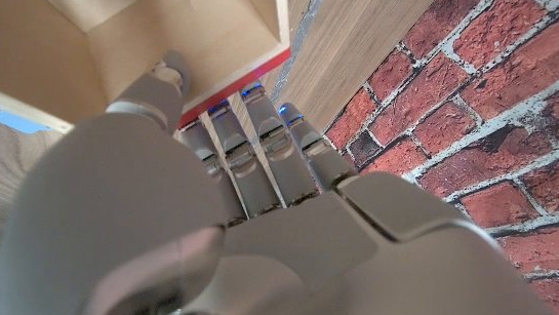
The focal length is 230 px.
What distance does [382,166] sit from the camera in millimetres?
553

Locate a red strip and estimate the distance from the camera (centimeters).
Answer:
(235, 86), 12.9 centimeters

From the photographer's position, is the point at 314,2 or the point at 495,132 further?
the point at 495,132

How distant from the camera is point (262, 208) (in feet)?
0.345

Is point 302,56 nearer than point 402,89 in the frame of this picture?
Yes

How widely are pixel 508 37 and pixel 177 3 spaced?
1.427ft

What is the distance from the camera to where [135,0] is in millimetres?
137

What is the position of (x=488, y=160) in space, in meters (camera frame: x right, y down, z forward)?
(0.339, 0.004, 0.406)

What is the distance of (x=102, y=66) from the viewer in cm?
13.0

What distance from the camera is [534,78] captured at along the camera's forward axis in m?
0.338

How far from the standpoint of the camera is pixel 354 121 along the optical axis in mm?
571

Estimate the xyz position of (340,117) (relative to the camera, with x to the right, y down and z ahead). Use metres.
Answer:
(0.151, -0.094, 0.599)

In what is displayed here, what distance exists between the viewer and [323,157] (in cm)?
12.0

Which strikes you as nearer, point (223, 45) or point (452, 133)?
point (223, 45)

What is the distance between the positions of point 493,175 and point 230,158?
47.3 cm

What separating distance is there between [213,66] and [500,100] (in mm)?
440

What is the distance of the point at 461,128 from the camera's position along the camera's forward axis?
0.419 m

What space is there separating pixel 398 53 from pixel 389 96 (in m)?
0.075
